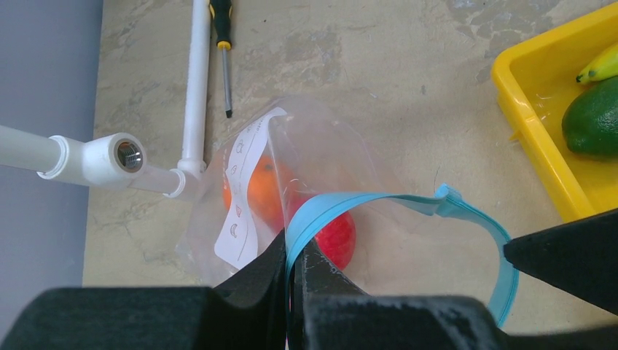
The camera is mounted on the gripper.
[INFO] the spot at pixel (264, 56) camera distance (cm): 40.8
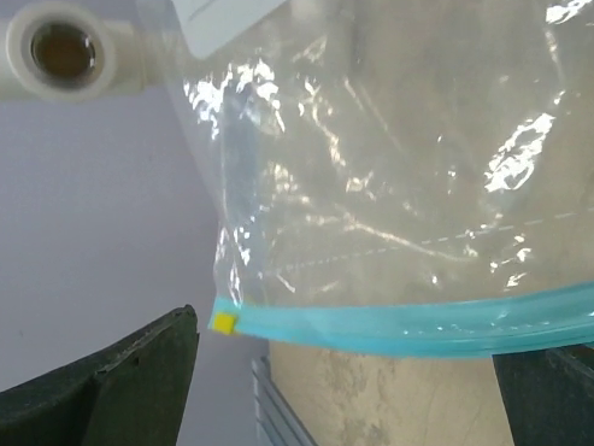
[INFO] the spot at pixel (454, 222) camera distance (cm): 22.2
